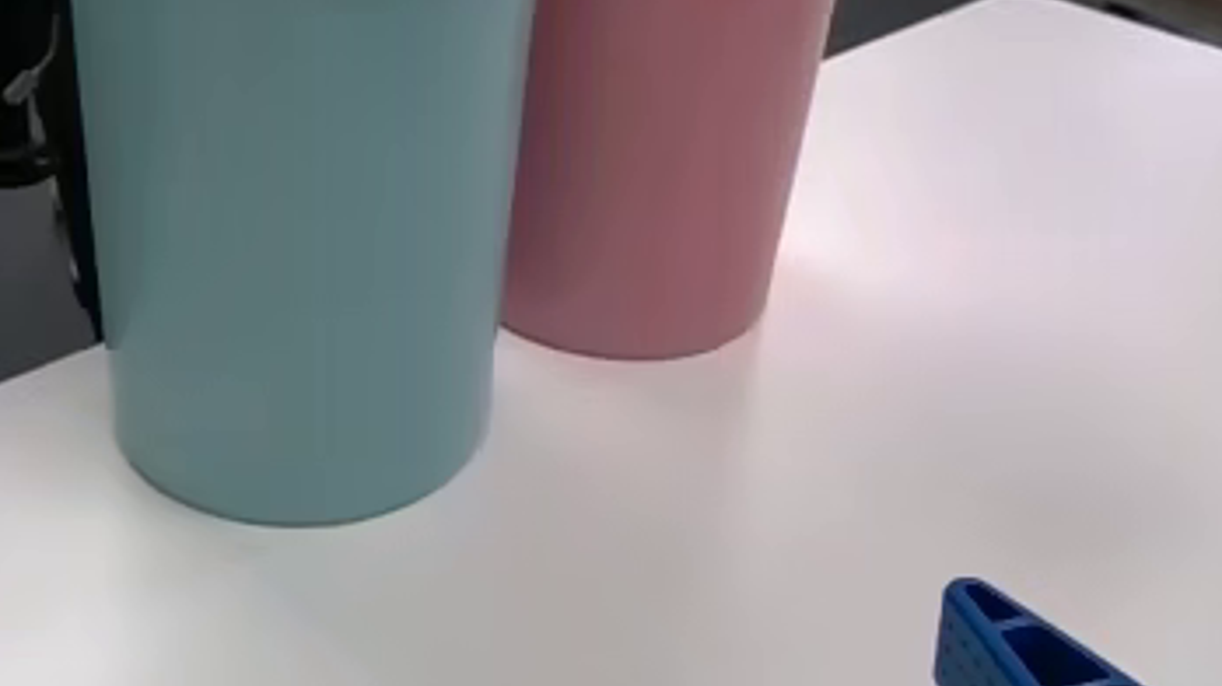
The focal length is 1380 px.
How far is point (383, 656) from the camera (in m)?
0.447
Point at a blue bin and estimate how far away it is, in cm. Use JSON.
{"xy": [299, 92], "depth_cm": 40.6}
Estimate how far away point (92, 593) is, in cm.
46.3
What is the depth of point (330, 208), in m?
0.429
